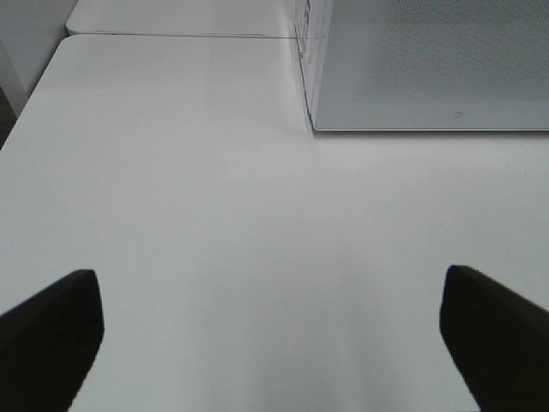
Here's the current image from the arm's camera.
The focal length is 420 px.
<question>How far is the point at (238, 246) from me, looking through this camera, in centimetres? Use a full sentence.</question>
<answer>From where the picture was taken, the point at (238, 246) is about 41.0 cm away.</answer>
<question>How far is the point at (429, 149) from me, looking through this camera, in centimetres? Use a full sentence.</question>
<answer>From where the picture was taken, the point at (429, 149) is about 51.3 cm away.</answer>
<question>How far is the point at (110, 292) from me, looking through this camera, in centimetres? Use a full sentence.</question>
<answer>From where the picture was taken, the point at (110, 292) is about 37.1 cm away.</answer>
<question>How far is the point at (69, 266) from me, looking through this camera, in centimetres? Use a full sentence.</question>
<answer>From where the picture was taken, the point at (69, 266) is about 38.6 cm away.</answer>
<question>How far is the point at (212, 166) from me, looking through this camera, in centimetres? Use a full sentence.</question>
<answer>From where the picture was taken, the point at (212, 166) is about 48.4 cm away.</answer>
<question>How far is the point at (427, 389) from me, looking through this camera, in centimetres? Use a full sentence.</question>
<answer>From where the picture was taken, the point at (427, 389) is about 32.6 cm away.</answer>
